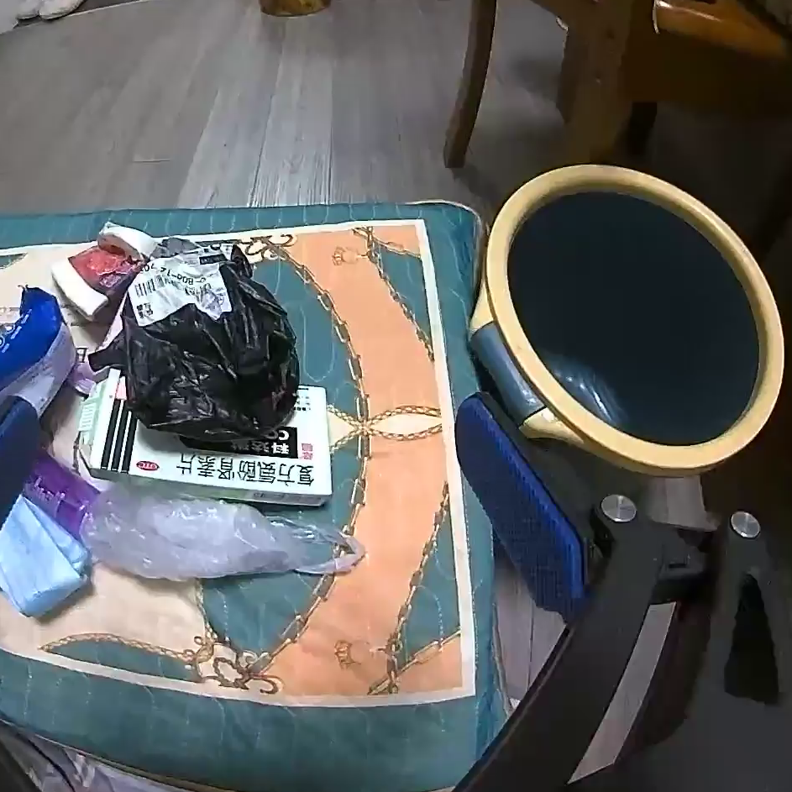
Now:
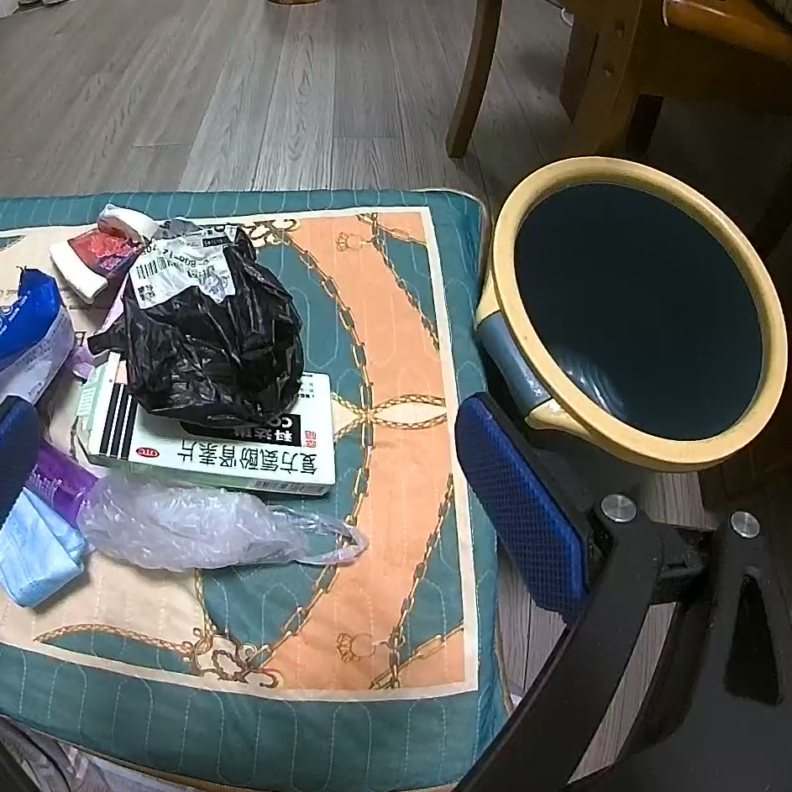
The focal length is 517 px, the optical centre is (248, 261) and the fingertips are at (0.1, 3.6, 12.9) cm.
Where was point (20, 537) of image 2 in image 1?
[24, 547]
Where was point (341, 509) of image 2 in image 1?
[338, 519]
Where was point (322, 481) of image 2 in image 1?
[319, 492]
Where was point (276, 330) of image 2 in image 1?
[270, 346]
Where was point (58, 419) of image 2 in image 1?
[61, 434]
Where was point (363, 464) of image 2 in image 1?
[359, 475]
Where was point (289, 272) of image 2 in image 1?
[285, 287]
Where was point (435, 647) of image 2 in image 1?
[432, 652]
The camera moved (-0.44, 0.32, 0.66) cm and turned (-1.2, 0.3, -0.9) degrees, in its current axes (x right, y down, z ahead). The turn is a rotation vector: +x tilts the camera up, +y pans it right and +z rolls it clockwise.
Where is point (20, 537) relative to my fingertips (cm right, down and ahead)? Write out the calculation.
In image 1: (24, 547)
Lens distortion: too large to triangulate
Depth ≈ 23.7 cm
Right of the camera ≈ -12.7 cm
Down from the camera ≈ 15.3 cm
Offset = (right, down, depth) - fingertips = (-12.7, 15.3, 23.7) - (0.1, 3.6, 12.9) = (-12.8, 11.7, 10.8) cm
Between the fingers? no
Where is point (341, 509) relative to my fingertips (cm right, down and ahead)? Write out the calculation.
In image 1: (338, 519)
Lens distortion: large, but it mostly cancels out here
Without the rotation = (338, 519) rotated by (1.2, -0.3, 0.9) degrees = (330, 507)
Disparity in x = 330 - 341 = -11 px
Pixels from centre = 330 - 248 = 82 px
Depth = (focal length × move right - pixels from centre × move ahead) / disparity = (517 × (-0.44) - 82 × 0.66) / (-11) = (-227.48 - 54.12) / (-11) = -281.6 / (-11) = 25.6 cm
Right of the camera ≈ 5.1 cm
Down from the camera ≈ 13.6 cm
Offset = (right, down, depth) - fingertips = (5.1, 13.6, 25.6) - (0.1, 3.6, 12.9) = (5.0, 10.0, 12.7) cm
Between the fingers? no
